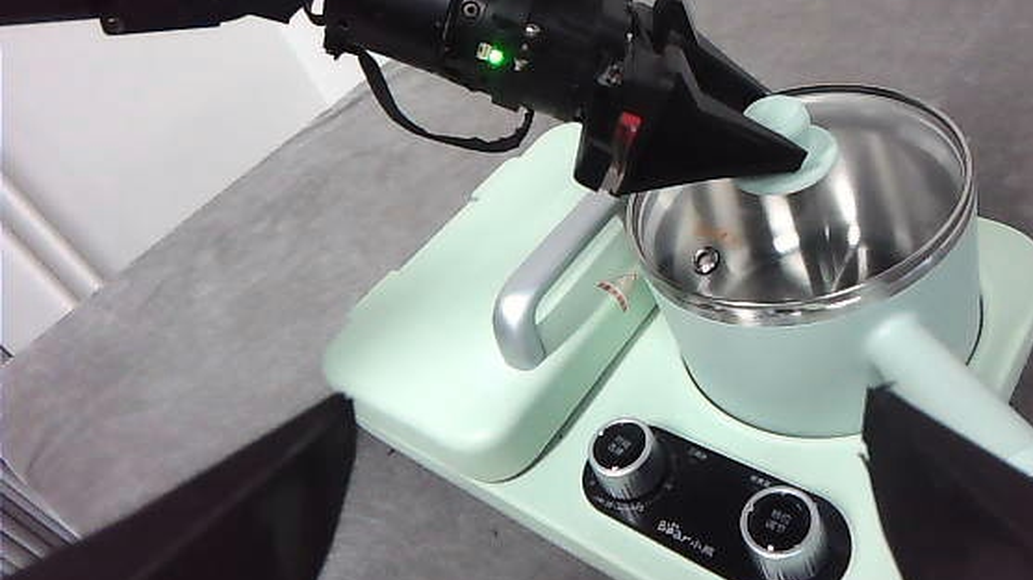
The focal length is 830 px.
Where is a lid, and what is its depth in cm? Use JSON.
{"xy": [739, 256], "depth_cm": 37.8}
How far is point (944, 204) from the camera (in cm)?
35.6
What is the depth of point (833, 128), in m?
0.402
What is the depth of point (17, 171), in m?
1.320
